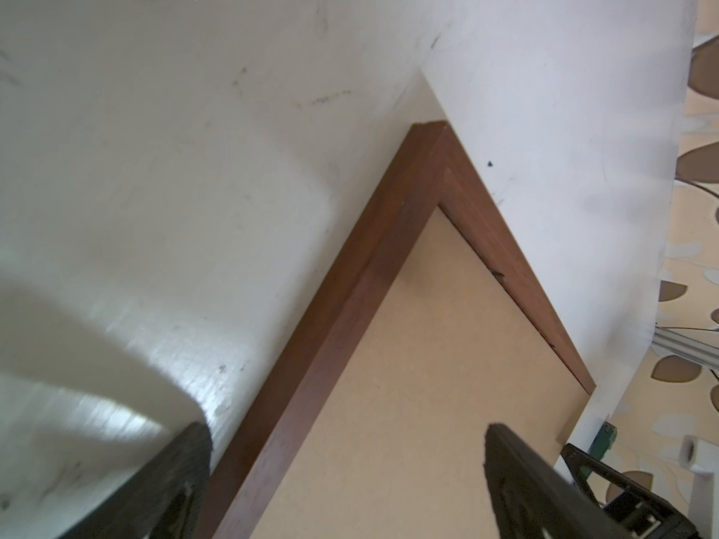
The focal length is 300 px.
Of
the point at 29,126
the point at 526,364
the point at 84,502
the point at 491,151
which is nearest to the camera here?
the point at 29,126

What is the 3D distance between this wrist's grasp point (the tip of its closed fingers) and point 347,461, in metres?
0.047

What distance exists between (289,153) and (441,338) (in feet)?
0.355

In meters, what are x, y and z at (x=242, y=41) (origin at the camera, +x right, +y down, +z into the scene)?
(-0.028, -0.050, 0.069)

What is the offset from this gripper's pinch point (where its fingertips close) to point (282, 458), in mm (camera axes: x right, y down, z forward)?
(-22, 9, 7)

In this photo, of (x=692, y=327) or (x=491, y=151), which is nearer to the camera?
(x=491, y=151)

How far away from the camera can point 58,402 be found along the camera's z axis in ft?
0.227

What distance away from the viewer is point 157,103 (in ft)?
0.208

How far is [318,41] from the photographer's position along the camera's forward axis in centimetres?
7.9

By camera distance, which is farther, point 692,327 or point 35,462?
point 692,327

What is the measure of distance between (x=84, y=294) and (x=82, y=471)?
4.7 cm

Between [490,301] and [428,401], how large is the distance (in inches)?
2.35

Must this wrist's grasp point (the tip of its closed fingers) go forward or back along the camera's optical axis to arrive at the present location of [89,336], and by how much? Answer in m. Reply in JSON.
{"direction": "back", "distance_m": 0.025}

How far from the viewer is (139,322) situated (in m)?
0.075

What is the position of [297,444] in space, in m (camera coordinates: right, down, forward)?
(-0.022, 0.057, 0.103)

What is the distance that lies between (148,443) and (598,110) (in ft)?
0.893

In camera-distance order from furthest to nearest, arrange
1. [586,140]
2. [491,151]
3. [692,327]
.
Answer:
[692,327]
[586,140]
[491,151]

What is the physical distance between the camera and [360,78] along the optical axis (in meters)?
0.090

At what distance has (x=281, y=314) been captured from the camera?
0.099 meters

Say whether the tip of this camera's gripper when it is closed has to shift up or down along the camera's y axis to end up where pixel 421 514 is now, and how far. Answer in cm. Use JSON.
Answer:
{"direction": "down", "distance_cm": 8.9}

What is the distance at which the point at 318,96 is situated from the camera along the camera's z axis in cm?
8.4

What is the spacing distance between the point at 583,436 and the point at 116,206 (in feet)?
2.358

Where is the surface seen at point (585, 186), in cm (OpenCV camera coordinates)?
(15.6, -5.4, 21.4)

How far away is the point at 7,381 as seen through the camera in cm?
6.3

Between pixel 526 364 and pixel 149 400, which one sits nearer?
pixel 149 400

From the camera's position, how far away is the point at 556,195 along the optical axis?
0.191m

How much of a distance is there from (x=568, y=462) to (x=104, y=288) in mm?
419
